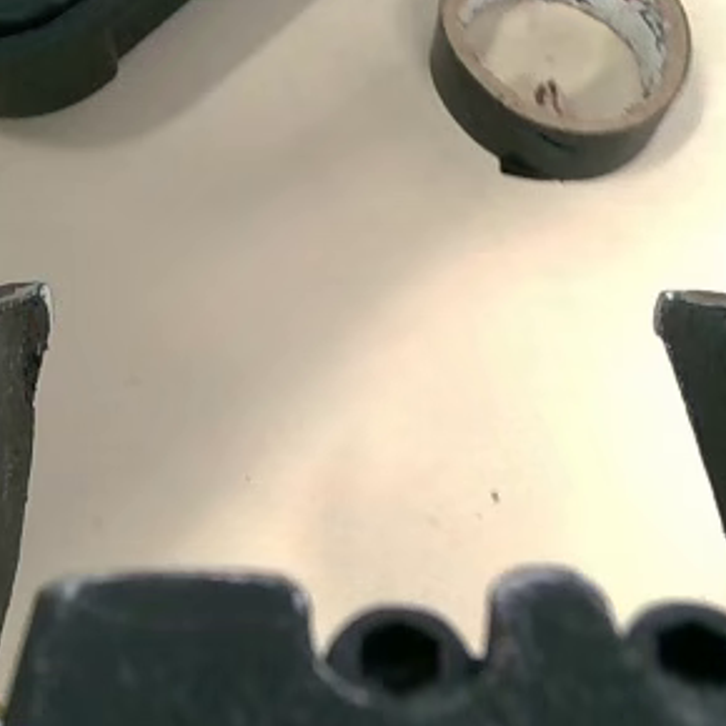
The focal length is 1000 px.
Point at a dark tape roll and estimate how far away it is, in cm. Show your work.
Location: (534, 131)
Endpoints: (437, 36), (684, 75)
Size in pixels = sqrt((684 - 437)^2 + (75 - 36)^2) = 250 px
True size: about 5.0 cm
Depth = focal length * true size / size in pixels = 1000 * 5.0 / 250 = 20.0 cm
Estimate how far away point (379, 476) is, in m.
0.18
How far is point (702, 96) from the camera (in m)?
0.21
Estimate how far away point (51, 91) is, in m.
0.20
